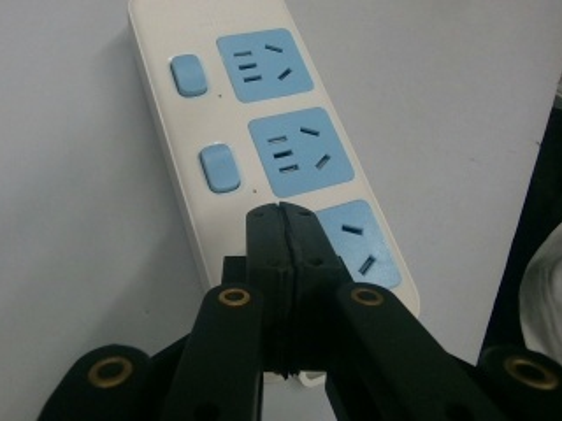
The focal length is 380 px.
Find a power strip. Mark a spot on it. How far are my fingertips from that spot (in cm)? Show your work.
Where the fingertips would meet: pixel (275, 236), depth ≈ 11.4 cm
Power strip: pixel (257, 144), depth ≈ 14.7 cm
Ahead = object depth − fingertip depth = 14.7 − 11.4 = 3.3 cm
Right of the fingertips ≈ -0.4 cm
Down from the fingertips ≈ -3.3 cm
Distance = √(ahead² + right² + down²) = √(3.3² + (-0.4)² + (-3.3)²) = 4.7 cm
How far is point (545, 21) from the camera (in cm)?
24.4
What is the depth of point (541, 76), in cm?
22.7
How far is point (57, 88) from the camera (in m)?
0.175
